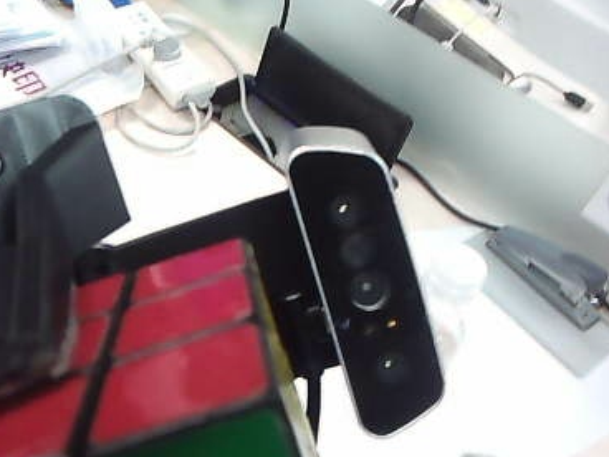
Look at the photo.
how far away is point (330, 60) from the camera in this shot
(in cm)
Depth: 95.1 centimetres.
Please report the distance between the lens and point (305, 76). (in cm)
It's about 93.3 centimetres away.
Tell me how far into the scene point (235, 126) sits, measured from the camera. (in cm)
93.2 centimetres from the camera.
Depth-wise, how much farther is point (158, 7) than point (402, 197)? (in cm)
16.7 centimetres behind.
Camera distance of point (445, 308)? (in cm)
Approximately 57.8 centimetres.
